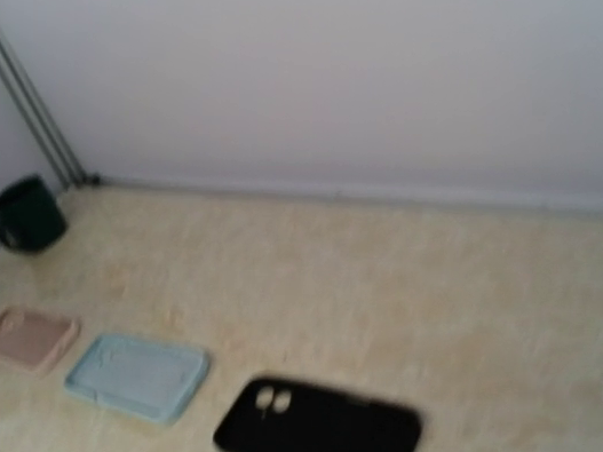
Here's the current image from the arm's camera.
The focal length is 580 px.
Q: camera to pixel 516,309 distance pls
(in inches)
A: ~18 inches
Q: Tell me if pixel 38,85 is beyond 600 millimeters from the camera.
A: yes
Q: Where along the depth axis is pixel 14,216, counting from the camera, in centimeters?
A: ~77 centimeters
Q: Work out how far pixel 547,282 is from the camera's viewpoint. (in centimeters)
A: ~47 centimeters
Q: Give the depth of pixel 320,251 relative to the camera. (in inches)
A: ~24 inches
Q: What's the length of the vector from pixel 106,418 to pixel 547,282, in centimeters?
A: ~41 centimeters
